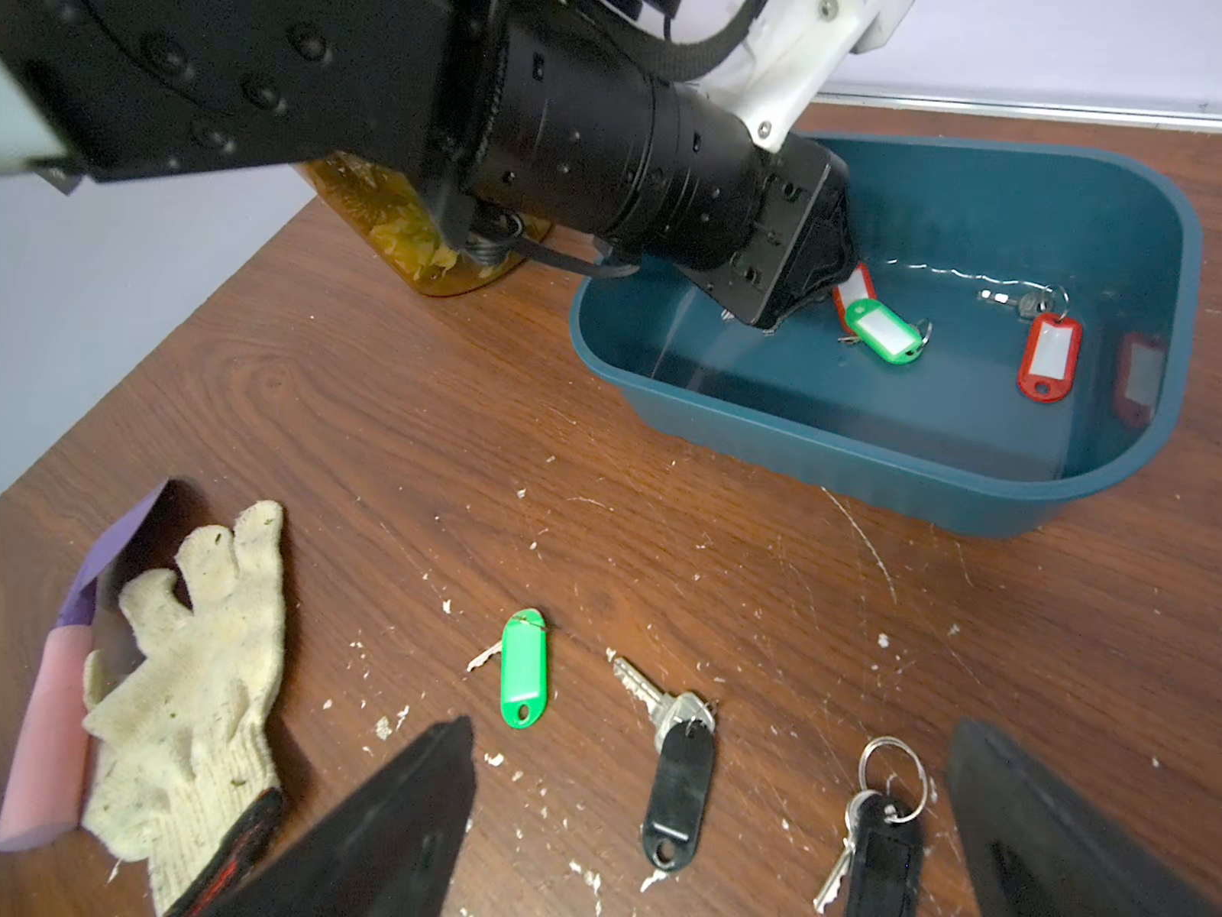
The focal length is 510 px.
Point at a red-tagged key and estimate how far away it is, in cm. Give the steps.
Position in the image: (1051, 354)
Endpoints: (1039, 401), (1062, 317)
Size in the image = sqrt((1062 - 1039)**2 + (401 - 317)**2) = 87 px
Real size ~ 4.2 cm
Depth = focal length * real size / size in the image = 510 * 4.2 / 87 = 24.6 cm
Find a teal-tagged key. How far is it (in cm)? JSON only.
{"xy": [522, 657], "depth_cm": 25.0}
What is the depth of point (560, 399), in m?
0.34
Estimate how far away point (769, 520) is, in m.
0.26
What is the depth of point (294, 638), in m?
0.30
